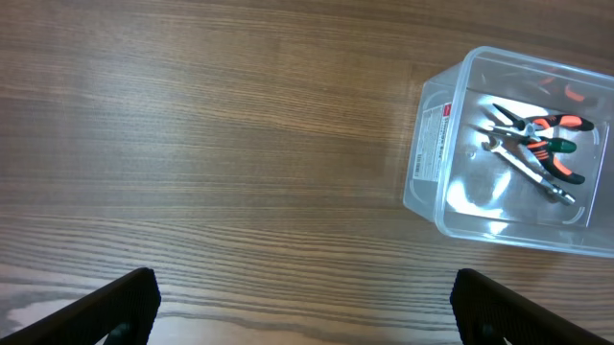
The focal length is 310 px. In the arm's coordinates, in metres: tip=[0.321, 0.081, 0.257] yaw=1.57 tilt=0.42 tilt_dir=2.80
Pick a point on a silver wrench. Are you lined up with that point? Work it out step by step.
Silver wrench: pixel (493, 147)
Where the gripper would land: (272, 187)
Error right in the image ≈ 0.290 m
Error up in the image ≈ 0.050 m
Image right, in the arm's axes = (cos(yaw), sin(yaw)) = (cos(1.57), sin(1.57)) = (0.001, 1.000)
Image up, in the arm's axes = (-sin(yaw), cos(yaw)) = (-1.000, 0.001)
Move = error right × image right + error up × image up = 0.290 × (0.001, 1.000) + 0.050 × (-1.000, 0.001) = (-0.050, 0.290) m
Target = tip + move = (0.321, 0.081) + (-0.050, 0.290) = (0.271, 0.371) m
Distance to move = √((-0.050)² + 0.290²) = 0.294 m
Lined up (within 0.02 m)? 0.294 ≥ 0.02, so no
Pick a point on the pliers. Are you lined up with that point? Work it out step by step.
Pliers: pixel (525, 127)
Where the gripper would land: (272, 187)
Error right in the image ≈ 0.334 m
Error up in the image ≈ 0.076 m
Image right, in the arm's axes = (cos(yaw), sin(yaw)) = (cos(1.57), sin(1.57)) = (0.001, 1.000)
Image up, in the arm's axes = (-sin(yaw), cos(yaw)) = (-1.000, 0.001)
Move = error right × image right + error up × image up = 0.334 × (0.001, 1.000) + 0.076 × (-1.000, 0.001) = (-0.076, 0.334) m
Target = tip + move = (0.321, 0.081) + (-0.076, 0.334) = (0.245, 0.415) m
Distance to move = √((-0.076)² + 0.334²) = 0.343 m
Lined up (within 0.02 m)? 0.343 ≥ 0.02, so no
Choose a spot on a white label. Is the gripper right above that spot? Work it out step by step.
White label: pixel (436, 115)
Where the gripper would land: (272, 187)
Error right in the image ≈ 0.176 m
Error up in the image ≈ 0.082 m
Image right, in the arm's axes = (cos(yaw), sin(yaw)) = (cos(1.57), sin(1.57)) = (0.001, 1.000)
Image up, in the arm's axes = (-sin(yaw), cos(yaw)) = (-1.000, 0.001)
Move = error right × image right + error up × image up = 0.176 × (0.001, 1.000) + 0.082 × (-1.000, 0.001) = (-0.082, 0.176) m
Target = tip + move = (0.321, 0.081) + (-0.082, 0.176) = (0.239, 0.257) m
Distance to move = √((-0.082)² + 0.176²) = 0.194 m
Lined up (within 0.02 m)? 0.194 ≥ 0.02, so no
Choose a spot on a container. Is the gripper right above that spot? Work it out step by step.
Container: pixel (470, 192)
Where the gripper would land: (272, 187)
Error right in the image ≈ 0.259 m
Error up in the image ≈ -0.010 m
Image right, in the arm's axes = (cos(yaw), sin(yaw)) = (cos(1.57), sin(1.57)) = (0.001, 1.000)
Image up, in the arm's axes = (-sin(yaw), cos(yaw)) = (-1.000, 0.001)
Move = error right × image right + error up × image up = 0.259 × (0.001, 1.000) + (-0.010) × (-1.000, 0.001) = (0.010, 0.259) m
Target = tip + move = (0.321, 0.081) + (0.010, 0.259) = (0.331, 0.340) m
Distance to move = √(0.010² + 0.259²) = 0.259 m
Lined up (within 0.02 m)? 0.259 ≥ 0.02, so no
